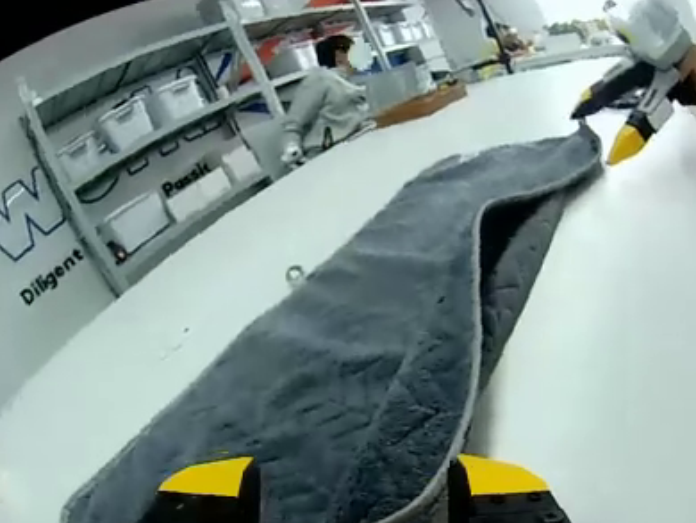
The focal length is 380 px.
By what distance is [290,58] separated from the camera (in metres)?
2.817

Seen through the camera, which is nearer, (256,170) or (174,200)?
(174,200)

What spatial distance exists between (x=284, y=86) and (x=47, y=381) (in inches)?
120.32

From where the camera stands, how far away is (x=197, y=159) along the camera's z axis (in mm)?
2739

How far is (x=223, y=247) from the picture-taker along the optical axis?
0.765 metres

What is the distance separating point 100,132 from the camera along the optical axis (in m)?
1.783

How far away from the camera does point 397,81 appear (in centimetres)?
282.8

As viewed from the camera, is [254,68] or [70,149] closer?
[70,149]

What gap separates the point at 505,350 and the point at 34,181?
2801 millimetres

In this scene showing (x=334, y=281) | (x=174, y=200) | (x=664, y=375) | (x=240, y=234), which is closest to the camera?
(x=664, y=375)

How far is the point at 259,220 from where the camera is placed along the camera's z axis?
836 mm

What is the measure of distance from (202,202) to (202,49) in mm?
1339

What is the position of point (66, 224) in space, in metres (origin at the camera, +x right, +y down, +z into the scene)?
(-1.879, -0.298, 2.019)

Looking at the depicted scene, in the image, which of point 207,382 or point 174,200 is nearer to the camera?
point 207,382

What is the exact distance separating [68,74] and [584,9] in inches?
230.67

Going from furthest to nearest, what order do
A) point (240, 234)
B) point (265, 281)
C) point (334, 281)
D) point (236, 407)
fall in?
point (240, 234) → point (265, 281) → point (334, 281) → point (236, 407)

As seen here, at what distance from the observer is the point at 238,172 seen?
8.420 feet

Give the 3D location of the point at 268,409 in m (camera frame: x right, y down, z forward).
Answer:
(-0.055, 0.101, 0.243)

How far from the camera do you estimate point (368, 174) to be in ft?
2.542

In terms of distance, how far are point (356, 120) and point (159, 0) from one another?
2337 millimetres

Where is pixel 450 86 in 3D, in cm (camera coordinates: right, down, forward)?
(41.5, -72.5, 139.8)

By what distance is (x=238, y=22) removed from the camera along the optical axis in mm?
2267

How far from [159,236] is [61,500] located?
6.803 ft
